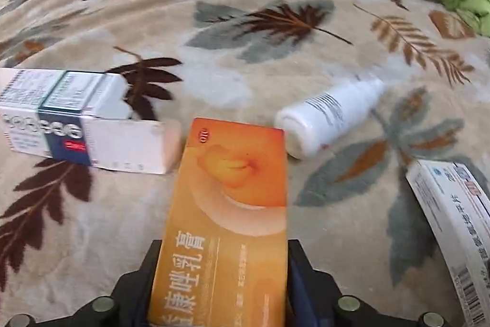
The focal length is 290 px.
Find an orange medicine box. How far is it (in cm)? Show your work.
Location: (228, 231)
Endpoints: (163, 235), (287, 246)
Size in the image = √((287 − 163)² + (246 − 235)²) = 124 px
Physical size ≈ 4.5 cm
Distance from the camera = focal length × physical size ÷ size in the image = 290 × 4.5 ÷ 124 = 10.5 cm
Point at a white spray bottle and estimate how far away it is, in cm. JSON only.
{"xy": [327, 125], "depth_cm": 14.3}
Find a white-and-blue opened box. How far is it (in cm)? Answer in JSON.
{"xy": [75, 125], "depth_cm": 13.0}
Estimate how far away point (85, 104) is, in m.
0.129
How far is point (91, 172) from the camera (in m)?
0.147
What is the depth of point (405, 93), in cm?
20.5
